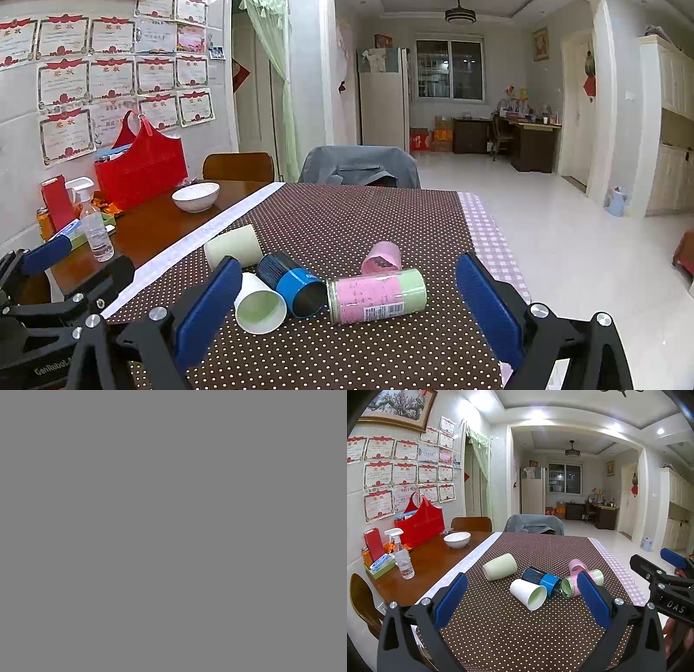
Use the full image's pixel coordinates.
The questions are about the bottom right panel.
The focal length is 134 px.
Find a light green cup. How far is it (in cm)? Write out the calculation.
Position in the image: (499, 567)
Opposite edges: (484, 574), (515, 561)
Size in pixels = √((515 - 484)² + (574 - 561)²) = 34 px
True size ≈ 11.4 cm
Depth = focal length × true size / size in pixels = 134 × 11.4 / 34 = 44.9 cm
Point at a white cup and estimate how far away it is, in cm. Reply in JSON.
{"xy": [528, 594], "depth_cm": 29.8}
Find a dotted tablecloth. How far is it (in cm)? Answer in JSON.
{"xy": [499, 628], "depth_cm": 25.4}
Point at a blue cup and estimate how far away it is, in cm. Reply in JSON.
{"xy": [541, 581], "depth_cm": 35.5}
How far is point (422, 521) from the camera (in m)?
0.730
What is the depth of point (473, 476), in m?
2.216
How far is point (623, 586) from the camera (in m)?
0.352
